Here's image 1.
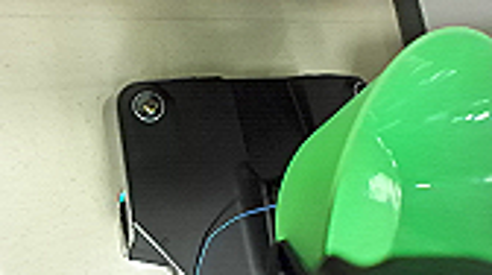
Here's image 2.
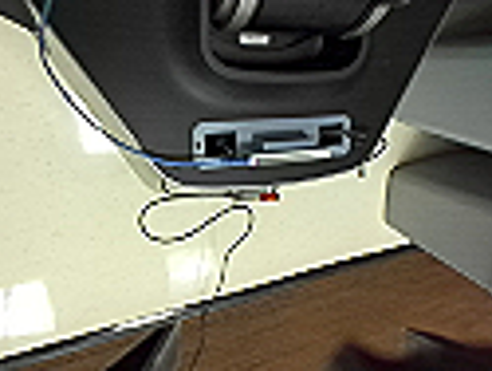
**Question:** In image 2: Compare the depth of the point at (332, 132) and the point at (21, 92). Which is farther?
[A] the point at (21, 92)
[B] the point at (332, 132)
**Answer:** [A]

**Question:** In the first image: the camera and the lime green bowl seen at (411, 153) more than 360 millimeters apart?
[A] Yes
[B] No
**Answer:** [B]

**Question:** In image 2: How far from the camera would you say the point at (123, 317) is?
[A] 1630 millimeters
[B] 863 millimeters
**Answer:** [B]

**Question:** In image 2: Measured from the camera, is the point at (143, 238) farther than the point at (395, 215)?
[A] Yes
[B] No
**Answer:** [B]

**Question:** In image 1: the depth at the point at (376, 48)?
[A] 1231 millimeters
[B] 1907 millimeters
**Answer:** [A]

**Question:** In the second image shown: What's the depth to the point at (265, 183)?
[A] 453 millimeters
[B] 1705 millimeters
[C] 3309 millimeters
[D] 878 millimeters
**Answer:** [A]

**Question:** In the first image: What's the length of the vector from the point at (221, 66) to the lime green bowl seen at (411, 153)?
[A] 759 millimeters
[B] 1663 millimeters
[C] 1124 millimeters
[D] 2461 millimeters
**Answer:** [A]

